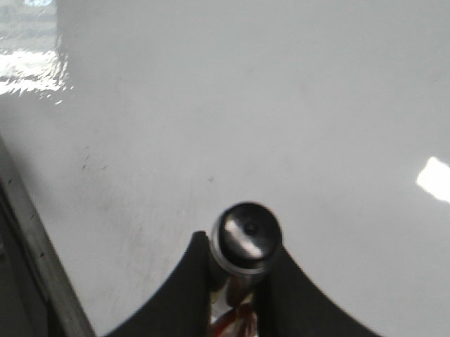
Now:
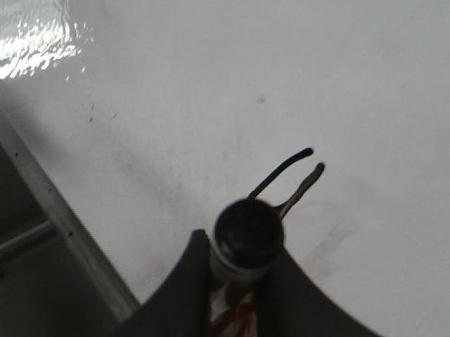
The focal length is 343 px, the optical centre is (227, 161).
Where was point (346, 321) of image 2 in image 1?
on the gripper
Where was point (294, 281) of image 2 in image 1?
on the gripper
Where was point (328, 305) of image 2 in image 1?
on the gripper
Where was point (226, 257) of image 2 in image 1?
on the gripper
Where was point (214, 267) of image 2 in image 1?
on the gripper
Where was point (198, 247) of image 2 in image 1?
on the gripper
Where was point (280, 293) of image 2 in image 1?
on the gripper
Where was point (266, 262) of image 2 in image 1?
on the gripper
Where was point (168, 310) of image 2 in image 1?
on the gripper
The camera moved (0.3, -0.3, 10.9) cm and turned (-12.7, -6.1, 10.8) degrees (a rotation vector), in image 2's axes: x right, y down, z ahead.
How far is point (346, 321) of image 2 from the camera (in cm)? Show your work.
Same point in image 1: it moves with the camera, so can't triangulate
Estimated depth: about 6.4 cm
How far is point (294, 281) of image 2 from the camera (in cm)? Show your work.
Same point in image 1: it moves with the camera, so can't triangulate
Estimated depth: about 7.9 cm
